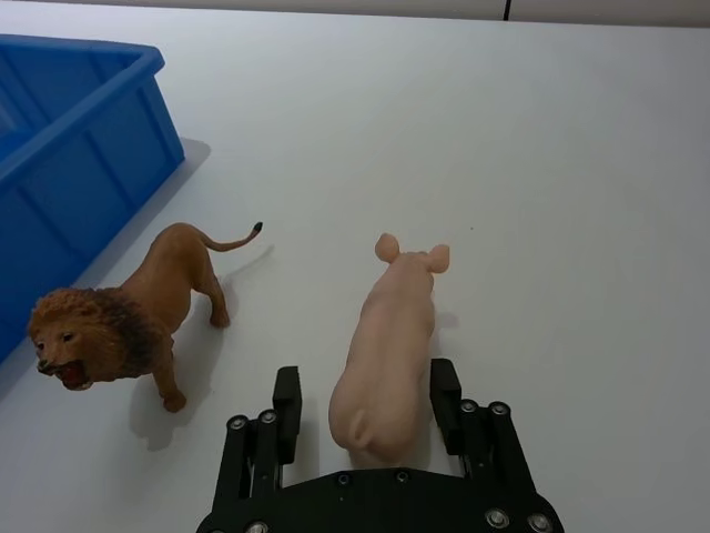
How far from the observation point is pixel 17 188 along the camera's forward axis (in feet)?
0.638

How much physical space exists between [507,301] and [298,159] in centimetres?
16.8

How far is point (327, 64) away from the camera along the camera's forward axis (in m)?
0.388

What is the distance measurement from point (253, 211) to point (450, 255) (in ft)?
0.400

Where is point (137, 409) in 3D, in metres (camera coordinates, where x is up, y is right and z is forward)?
(-0.061, -0.093, 0.187)

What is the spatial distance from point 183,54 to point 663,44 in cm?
43.3

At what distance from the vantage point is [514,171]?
0.274 m

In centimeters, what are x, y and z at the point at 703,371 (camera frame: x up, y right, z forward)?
(-4.4, 14.8, 18.3)

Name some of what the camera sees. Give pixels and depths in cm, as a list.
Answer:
- pale pink pig (388,334): 15.9 cm
- brown lion (123,317): 14.8 cm

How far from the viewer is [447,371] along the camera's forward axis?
160 millimetres

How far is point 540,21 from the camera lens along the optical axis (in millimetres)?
424

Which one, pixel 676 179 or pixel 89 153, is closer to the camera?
pixel 89 153

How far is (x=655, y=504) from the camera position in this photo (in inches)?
6.01

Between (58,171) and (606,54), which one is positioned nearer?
(58,171)

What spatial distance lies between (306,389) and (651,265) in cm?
18.2

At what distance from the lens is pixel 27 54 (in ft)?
0.935

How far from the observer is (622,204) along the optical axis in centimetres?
24.8

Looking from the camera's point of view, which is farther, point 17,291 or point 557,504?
point 17,291
